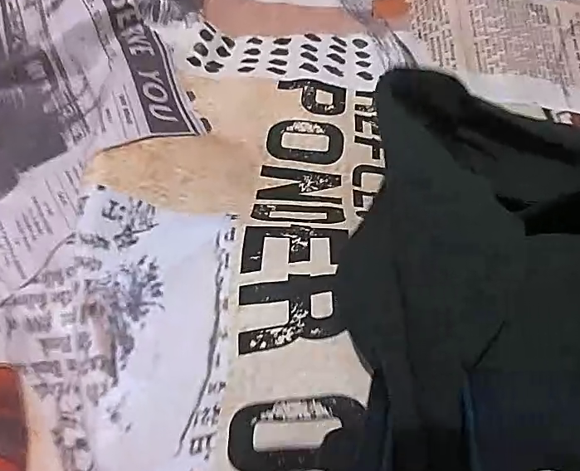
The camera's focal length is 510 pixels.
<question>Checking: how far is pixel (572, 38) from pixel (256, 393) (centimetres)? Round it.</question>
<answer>32 centimetres</answer>
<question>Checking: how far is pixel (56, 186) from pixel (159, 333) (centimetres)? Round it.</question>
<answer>12 centimetres</answer>
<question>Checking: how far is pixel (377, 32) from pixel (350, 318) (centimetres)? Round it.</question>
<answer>23 centimetres</answer>
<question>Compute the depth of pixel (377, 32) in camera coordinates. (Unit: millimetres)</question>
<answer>320 millimetres</answer>
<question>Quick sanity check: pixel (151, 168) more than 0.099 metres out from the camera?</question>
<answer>Yes</answer>
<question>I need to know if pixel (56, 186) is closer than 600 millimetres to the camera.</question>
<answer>Yes</answer>
